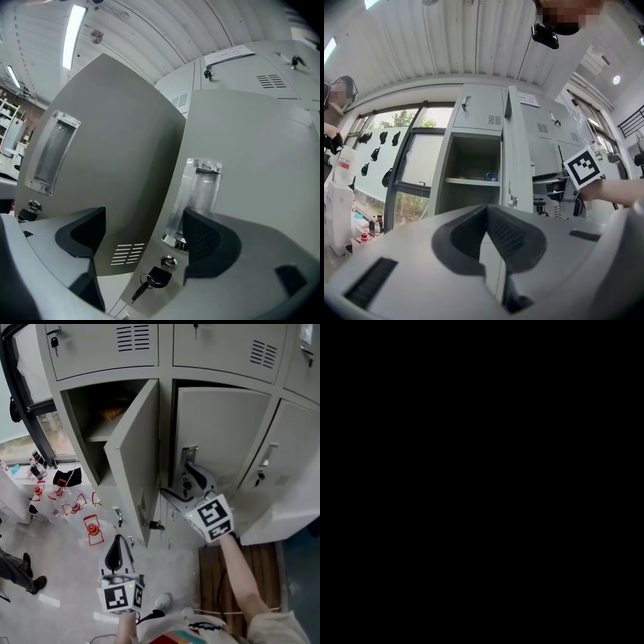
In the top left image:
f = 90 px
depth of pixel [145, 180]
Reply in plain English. The estimated depth of pixel [145, 180] from the camera is 0.157 metres.
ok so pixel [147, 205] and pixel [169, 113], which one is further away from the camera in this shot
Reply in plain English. Of pixel [147, 205] and pixel [169, 113], the one farther from the camera is pixel [169, 113].
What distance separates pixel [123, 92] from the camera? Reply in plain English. In camera coordinates, pixel [123, 92] has a depth of 0.126 metres.
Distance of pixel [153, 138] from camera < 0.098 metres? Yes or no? No
